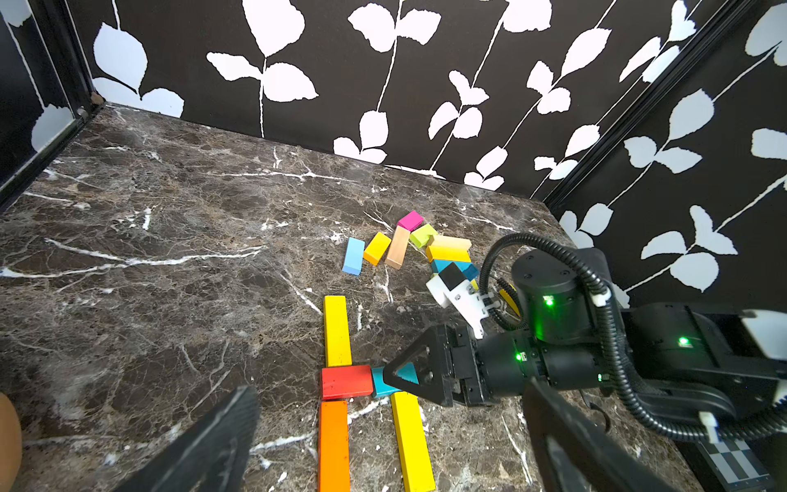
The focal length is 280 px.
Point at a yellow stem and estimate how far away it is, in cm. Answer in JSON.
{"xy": [337, 329], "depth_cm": 35.9}
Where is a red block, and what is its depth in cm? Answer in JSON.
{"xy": [347, 382], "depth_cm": 32.2}
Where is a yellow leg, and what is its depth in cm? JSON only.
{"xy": [410, 439], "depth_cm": 30.9}
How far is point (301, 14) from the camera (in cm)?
48.8
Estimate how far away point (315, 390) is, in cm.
31.9
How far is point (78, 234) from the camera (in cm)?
33.2
